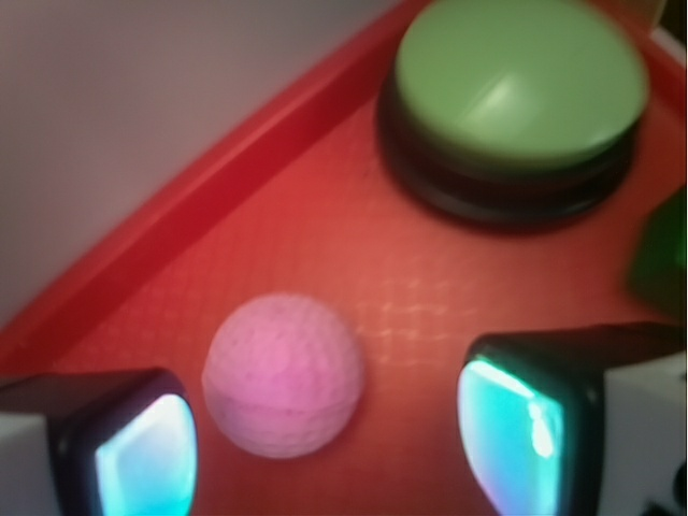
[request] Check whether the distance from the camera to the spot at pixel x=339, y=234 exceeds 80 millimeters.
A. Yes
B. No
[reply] A. Yes
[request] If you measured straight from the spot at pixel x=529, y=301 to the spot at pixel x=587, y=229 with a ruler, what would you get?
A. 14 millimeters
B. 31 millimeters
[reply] B. 31 millimeters
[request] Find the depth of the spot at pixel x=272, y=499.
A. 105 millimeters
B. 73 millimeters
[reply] A. 105 millimeters
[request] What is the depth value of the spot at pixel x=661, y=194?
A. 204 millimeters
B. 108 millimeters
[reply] B. 108 millimeters
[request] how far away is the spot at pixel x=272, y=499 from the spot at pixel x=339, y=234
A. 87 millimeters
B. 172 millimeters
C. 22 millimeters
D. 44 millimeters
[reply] A. 87 millimeters
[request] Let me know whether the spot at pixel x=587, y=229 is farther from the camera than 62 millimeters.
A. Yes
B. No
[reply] A. Yes
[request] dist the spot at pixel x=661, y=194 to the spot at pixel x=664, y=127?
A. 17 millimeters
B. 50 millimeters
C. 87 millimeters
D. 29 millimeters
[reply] D. 29 millimeters
